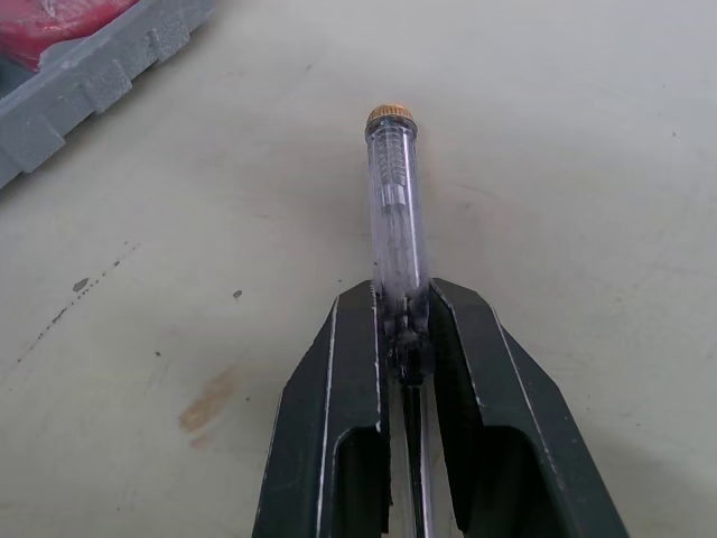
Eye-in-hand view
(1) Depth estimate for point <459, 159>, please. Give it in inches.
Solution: Looks like 5.1 in.
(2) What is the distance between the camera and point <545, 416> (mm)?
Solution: It's about 60 mm away.
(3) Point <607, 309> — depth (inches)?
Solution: The depth is 4.2 in.
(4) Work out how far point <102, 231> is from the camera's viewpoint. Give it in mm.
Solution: It's about 121 mm away.
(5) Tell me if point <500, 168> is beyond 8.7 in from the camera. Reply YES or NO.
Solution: NO.
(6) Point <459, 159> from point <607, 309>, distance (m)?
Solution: They're about 0.057 m apart.
